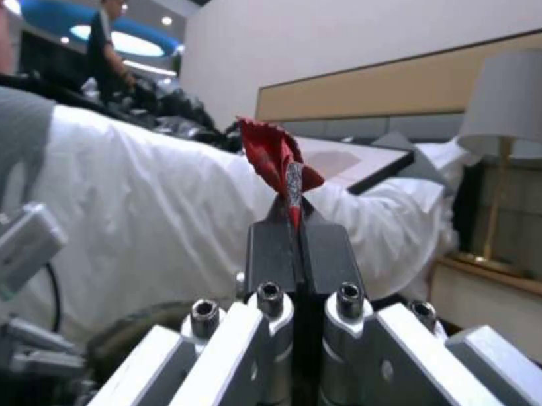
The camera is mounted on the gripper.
From the lens, the surface at (82,159) is about 48.0 cm away.
The image puts the surface at (281,91) at a depth of 212.9 cm.
Of the two, the surface at (22,135) and the surface at (95,125), the farther is the surface at (95,125).
Looking through the camera, the surface at (18,112) is about 43.9 cm away.
From the viewpoint of this photo, the surface at (65,146) is 46.6 cm away.
From where the picture was taken, the surface at (46,304) is about 44.5 cm away.
The direct distance between the surface at (82,159) and the surface at (95,125) works out to 5.7 cm.
